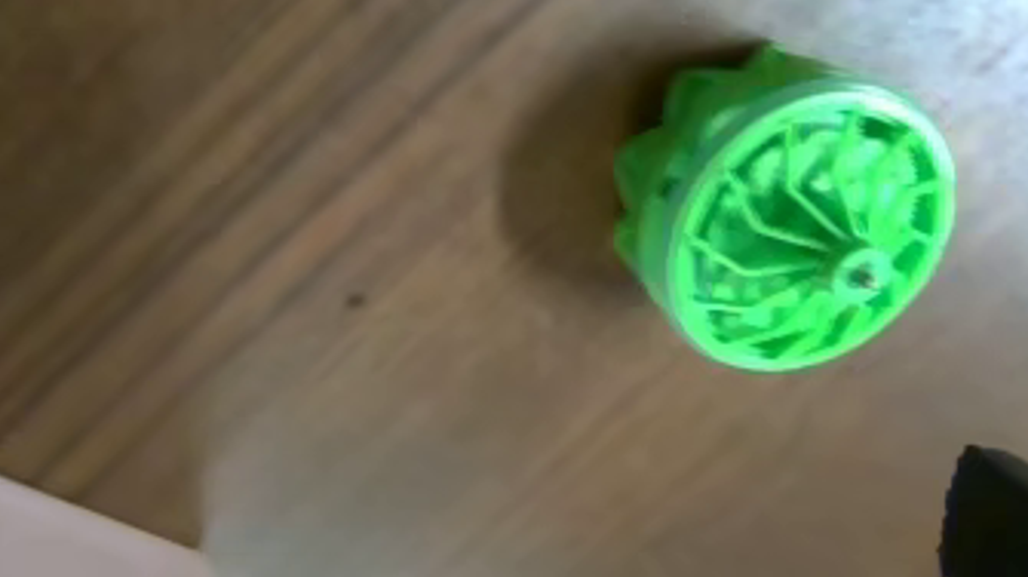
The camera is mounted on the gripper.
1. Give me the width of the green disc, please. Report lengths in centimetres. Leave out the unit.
5.4
